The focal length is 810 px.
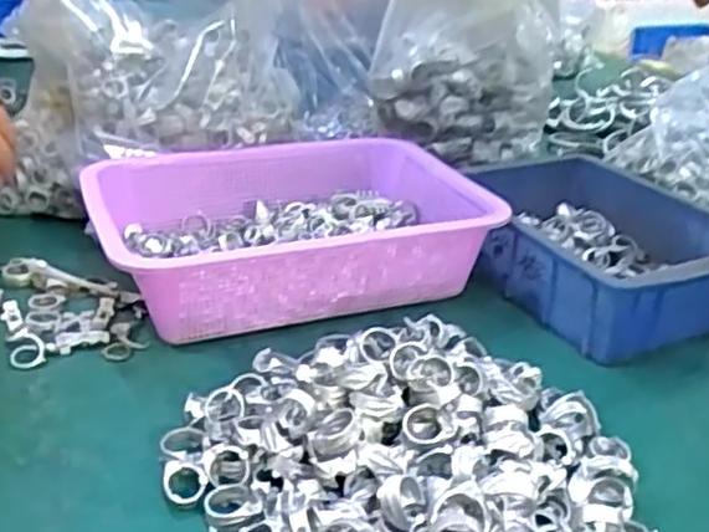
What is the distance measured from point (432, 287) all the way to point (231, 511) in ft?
0.900

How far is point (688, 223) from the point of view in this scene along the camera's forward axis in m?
0.688

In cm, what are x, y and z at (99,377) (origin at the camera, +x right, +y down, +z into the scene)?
(-16.8, 7.3, 54.1)

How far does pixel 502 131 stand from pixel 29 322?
0.471 metres

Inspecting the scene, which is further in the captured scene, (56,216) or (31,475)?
(56,216)

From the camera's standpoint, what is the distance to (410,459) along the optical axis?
424 mm

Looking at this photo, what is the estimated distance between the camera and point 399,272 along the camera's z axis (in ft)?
2.024

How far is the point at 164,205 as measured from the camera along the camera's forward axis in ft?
2.306

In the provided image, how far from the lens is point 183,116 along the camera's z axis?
728 millimetres

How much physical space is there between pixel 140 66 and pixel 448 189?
306 millimetres

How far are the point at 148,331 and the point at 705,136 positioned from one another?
1.785 ft

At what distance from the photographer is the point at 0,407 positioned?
51.0 centimetres

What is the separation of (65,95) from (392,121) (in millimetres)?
314

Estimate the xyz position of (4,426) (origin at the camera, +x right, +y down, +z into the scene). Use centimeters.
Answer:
(-20.7, 9.5, 48.7)

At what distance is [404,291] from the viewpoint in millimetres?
625

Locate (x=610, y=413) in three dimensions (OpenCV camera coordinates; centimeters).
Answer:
(16.2, 9.3, 51.0)

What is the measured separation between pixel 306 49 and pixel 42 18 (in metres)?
0.325

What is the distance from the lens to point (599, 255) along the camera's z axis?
68.9cm

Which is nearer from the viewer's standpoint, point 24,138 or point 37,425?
point 37,425

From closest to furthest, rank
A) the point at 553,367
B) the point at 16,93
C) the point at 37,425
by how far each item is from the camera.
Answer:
the point at 37,425
the point at 553,367
the point at 16,93

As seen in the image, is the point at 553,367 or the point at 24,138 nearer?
the point at 553,367

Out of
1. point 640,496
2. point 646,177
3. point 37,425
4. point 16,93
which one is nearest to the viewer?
point 640,496

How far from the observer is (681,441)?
1.635 ft
